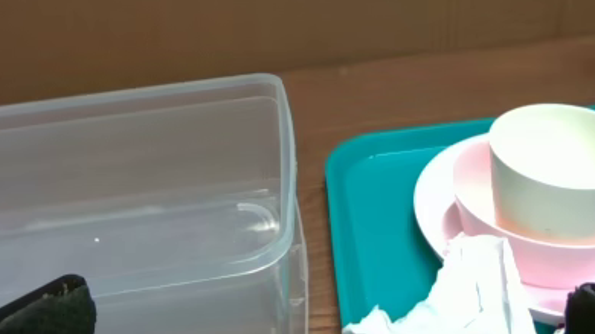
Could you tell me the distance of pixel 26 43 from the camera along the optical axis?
0.626 m

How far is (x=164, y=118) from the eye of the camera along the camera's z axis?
0.353 m

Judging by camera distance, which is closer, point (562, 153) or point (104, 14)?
point (562, 153)

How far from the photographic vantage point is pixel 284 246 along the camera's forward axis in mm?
206

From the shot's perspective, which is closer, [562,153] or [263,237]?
[562,153]

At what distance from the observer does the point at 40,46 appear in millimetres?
628

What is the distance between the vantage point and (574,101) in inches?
18.29

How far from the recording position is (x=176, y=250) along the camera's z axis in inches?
14.29

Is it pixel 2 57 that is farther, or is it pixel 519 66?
pixel 2 57

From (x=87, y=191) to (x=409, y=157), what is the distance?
0.260m

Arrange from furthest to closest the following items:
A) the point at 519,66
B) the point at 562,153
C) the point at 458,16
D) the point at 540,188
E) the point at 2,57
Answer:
the point at 2,57, the point at 458,16, the point at 519,66, the point at 562,153, the point at 540,188

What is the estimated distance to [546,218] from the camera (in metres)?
0.245

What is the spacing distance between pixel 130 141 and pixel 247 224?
0.105m

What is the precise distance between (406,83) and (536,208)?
0.324m

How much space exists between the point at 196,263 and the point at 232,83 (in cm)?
12.5

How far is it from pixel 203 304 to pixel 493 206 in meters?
0.173

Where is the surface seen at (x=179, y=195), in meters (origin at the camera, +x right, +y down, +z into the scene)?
(-0.092, 0.022, 0.402)

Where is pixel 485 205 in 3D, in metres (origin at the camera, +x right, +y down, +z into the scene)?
(0.114, 0.023, 0.294)

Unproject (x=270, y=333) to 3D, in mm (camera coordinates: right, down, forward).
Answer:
(-13, 82, 254)

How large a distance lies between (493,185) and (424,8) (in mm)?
376

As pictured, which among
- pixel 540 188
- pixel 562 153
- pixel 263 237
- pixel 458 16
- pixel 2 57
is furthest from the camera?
pixel 2 57

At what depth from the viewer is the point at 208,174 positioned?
1.279 ft

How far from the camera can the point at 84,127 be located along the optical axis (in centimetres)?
36.0
